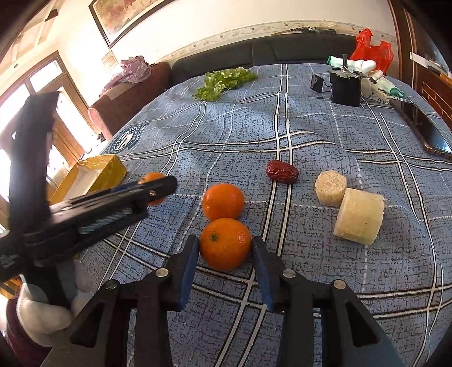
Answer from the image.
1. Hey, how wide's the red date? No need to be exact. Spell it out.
two centimetres
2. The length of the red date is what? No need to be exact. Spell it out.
three centimetres
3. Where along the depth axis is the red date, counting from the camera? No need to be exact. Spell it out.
fifteen centimetres
